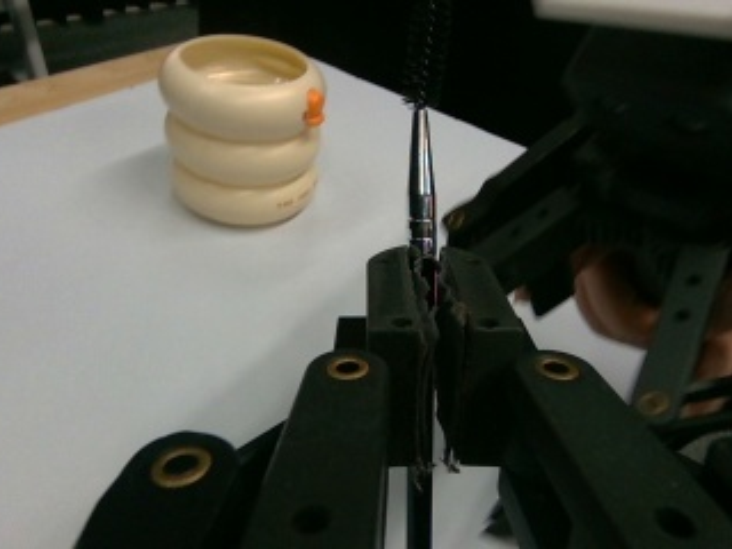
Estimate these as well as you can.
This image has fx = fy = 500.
**With the surface at (527, 399) as zero, what's the depth of the surface at (593, 152)? A rough figure will do. Tell me briefly.**
Something like 4in.

**Assess if the surface at (266, 344) is at a larger distance from the camera than the surface at (296, 259). Reply YES or NO.**
NO

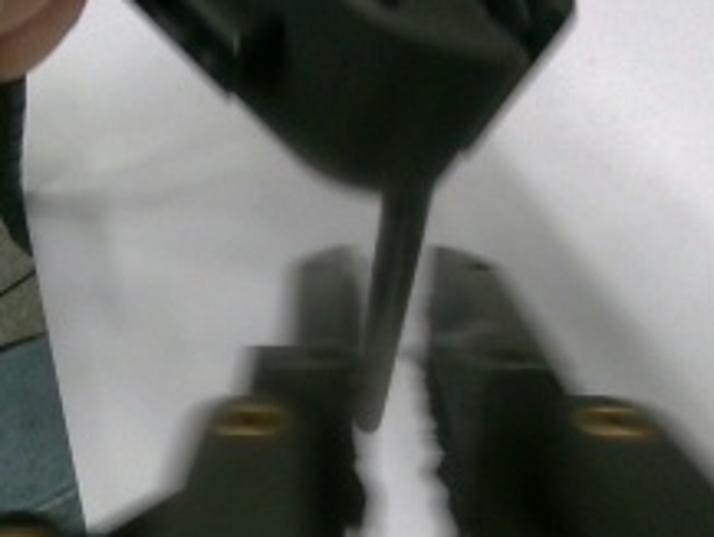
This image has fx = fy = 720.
**With the surface at (488, 380) as zero, what's the depth of the surface at (324, 186)? A rough figure will do. Tell me briefly.**
Something like 7in.

**Assess if the surface at (340, 416) is at a larger distance from the camera than the surface at (702, 327). Reply YES or NO.**
NO

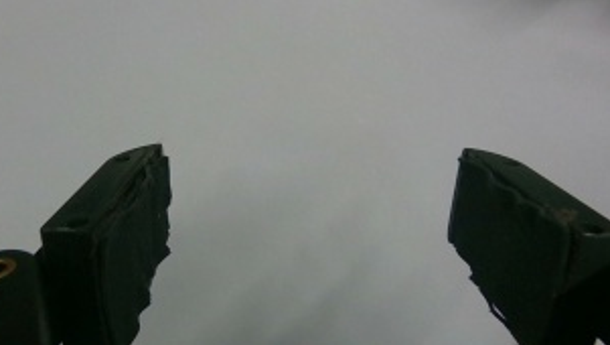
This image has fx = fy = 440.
**With the surface at (412, 299) as zero, what's the depth of the surface at (438, 55)? A rough figure will do. Tell me briefly.**
Something like 4in.

**Assess if the surface at (138, 246) is at a larger distance from the camera than the surface at (392, 256). Reply YES or NO.**
NO

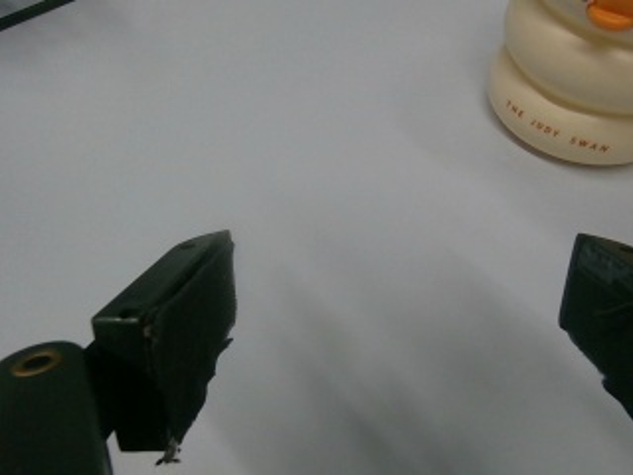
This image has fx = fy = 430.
**Assess if the surface at (226, 46) is at a larger distance from the camera than the surface at (44, 452). Reply YES or NO.**
YES

